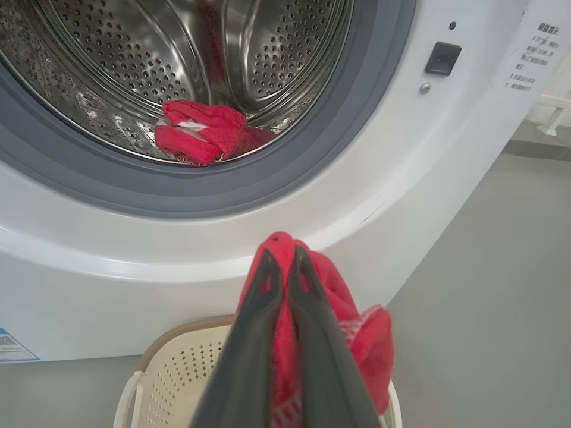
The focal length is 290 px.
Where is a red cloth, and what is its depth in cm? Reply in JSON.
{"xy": [232, 138], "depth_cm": 30.1}
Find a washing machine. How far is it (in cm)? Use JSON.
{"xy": [82, 239], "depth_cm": 27.6}
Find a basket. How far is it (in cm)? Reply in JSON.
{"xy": [166, 382], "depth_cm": 38.3}
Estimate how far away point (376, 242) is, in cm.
33.1
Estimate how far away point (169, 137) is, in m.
0.297
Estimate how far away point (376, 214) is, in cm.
29.8
